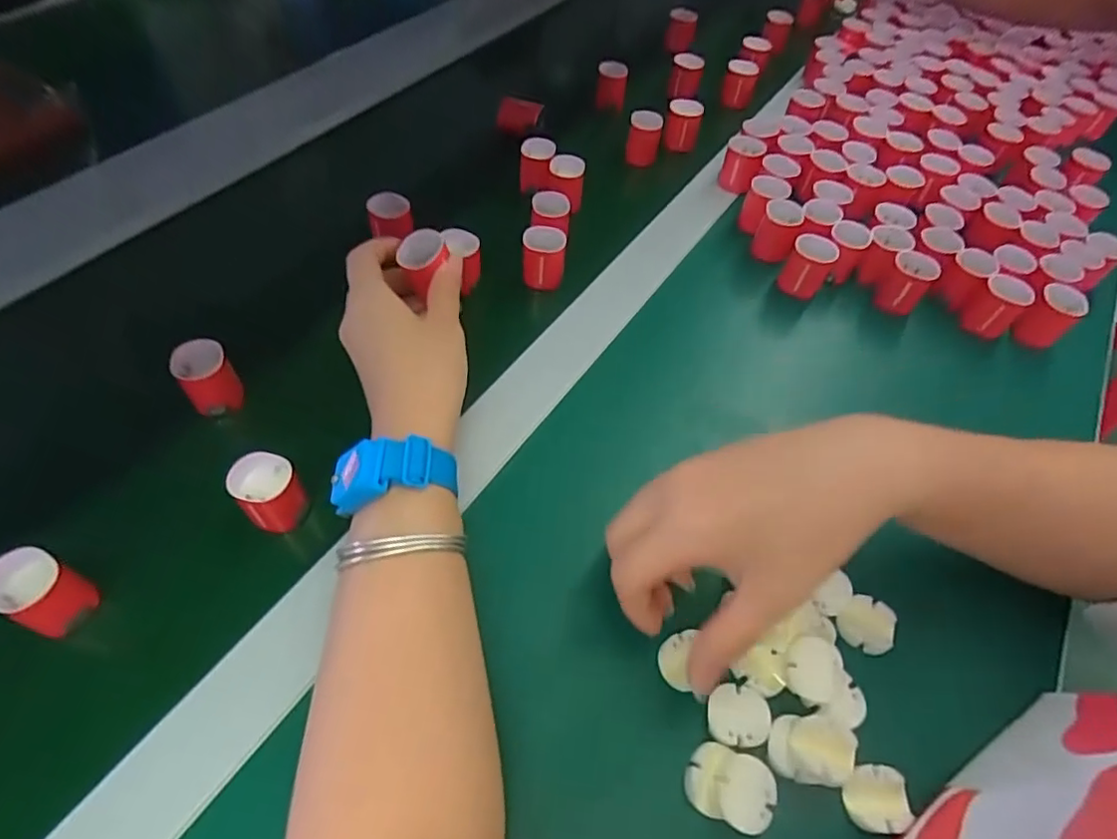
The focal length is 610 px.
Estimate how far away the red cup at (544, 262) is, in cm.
44.2
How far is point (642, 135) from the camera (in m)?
0.520
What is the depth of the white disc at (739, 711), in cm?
27.4
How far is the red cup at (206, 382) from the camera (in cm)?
35.9
